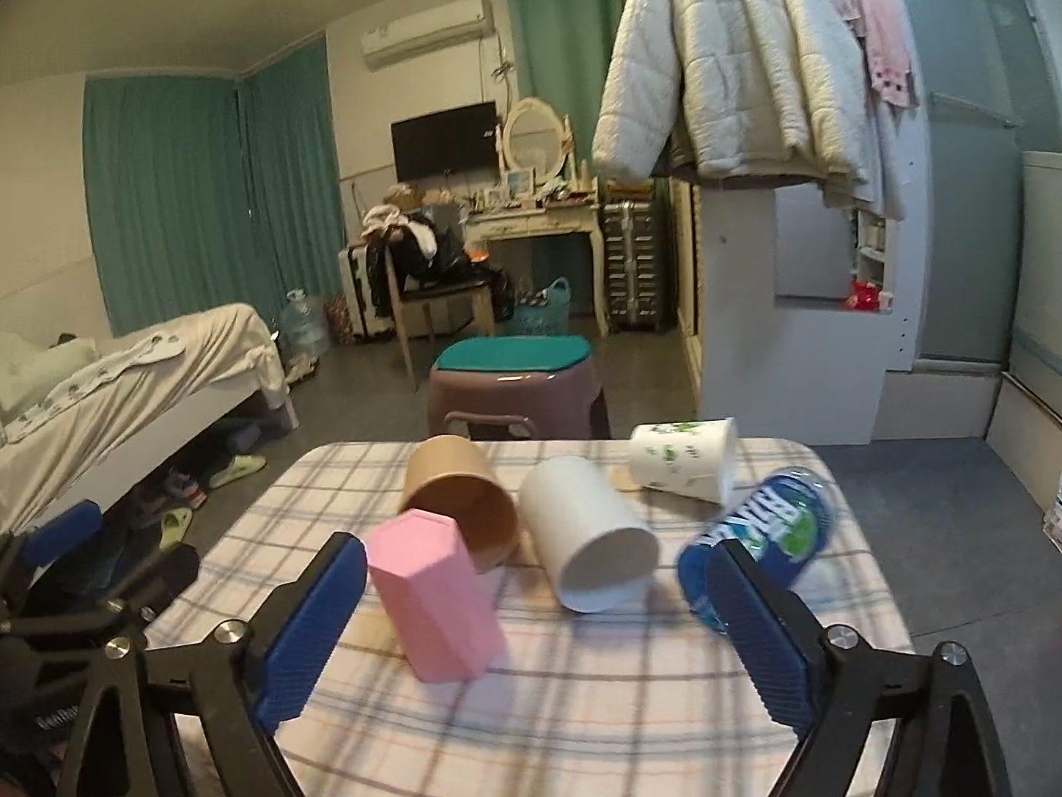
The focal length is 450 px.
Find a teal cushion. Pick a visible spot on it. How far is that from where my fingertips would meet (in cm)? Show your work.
Where the fingertips would meet: pixel (541, 537), depth ≈ 12.9 cm
Teal cushion: pixel (514, 353), depth ≈ 87.7 cm
Forward = object depth − fingertip depth = 87.7 − 12.9 = 74.8 cm
Right of the fingertips ≈ -4.7 cm
Down from the fingertips ≈ -15.2 cm
Total distance = √(forward² + right² + down²) = √(74.8² + (-4.7)² + (-15.2)²) = 76.5 cm
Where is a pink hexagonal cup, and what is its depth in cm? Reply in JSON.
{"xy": [435, 600], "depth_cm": 20.8}
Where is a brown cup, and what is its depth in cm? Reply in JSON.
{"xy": [466, 508], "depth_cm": 38.6}
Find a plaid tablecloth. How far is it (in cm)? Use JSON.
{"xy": [613, 712], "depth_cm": 20.6}
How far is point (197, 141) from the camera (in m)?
2.254
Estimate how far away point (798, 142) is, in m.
0.703
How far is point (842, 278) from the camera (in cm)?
112.3
